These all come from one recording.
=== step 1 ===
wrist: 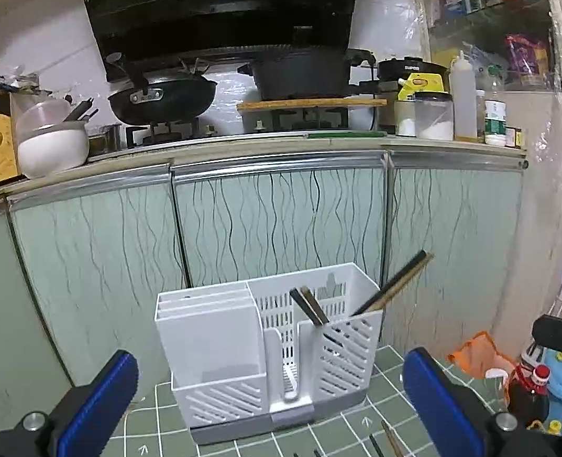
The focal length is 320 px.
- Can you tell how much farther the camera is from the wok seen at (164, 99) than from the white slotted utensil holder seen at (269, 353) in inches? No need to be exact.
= 17
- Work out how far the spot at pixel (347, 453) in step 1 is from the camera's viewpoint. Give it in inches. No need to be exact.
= 12
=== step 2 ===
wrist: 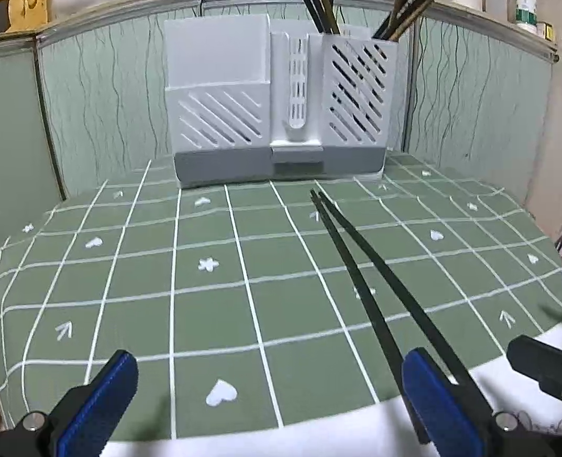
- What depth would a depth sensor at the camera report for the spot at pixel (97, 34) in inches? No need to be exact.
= 22
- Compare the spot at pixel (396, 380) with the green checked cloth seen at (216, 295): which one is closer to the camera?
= spot at pixel (396, 380)
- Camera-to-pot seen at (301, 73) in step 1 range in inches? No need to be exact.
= 31
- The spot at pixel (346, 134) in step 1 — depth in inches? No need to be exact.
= 27
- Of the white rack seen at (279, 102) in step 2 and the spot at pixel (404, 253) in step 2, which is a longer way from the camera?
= white rack seen at (279, 102) in step 2
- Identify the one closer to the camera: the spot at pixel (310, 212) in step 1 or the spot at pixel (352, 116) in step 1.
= spot at pixel (310, 212) in step 1
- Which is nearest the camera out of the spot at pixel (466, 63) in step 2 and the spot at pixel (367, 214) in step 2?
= spot at pixel (367, 214) in step 2
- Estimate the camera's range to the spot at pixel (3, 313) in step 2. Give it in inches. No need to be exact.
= 7
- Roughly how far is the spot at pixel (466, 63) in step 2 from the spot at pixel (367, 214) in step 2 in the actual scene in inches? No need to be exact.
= 23
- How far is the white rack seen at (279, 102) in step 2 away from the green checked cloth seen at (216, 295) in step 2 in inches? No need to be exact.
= 8
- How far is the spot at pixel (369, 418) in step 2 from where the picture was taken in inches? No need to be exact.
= 5
